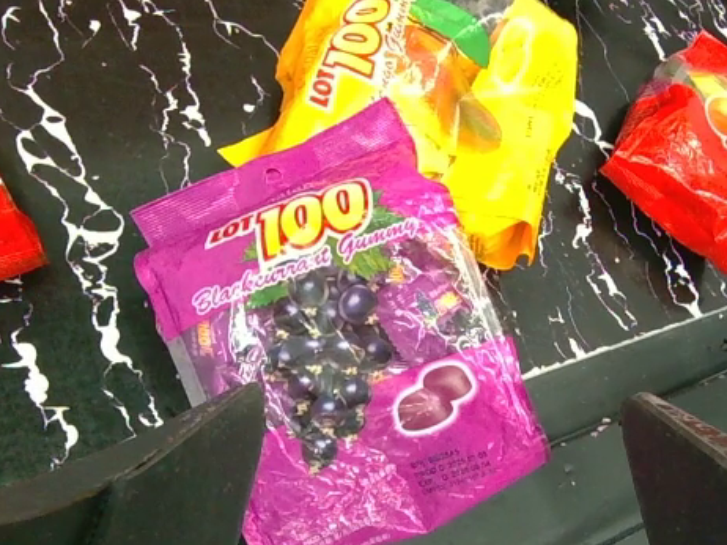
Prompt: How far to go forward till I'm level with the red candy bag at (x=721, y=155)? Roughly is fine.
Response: About 26 centimetres

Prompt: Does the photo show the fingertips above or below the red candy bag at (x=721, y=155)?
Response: Below

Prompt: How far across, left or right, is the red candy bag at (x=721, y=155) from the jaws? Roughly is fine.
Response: Right: 18 centimetres

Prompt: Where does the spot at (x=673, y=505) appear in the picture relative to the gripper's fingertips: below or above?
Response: Below

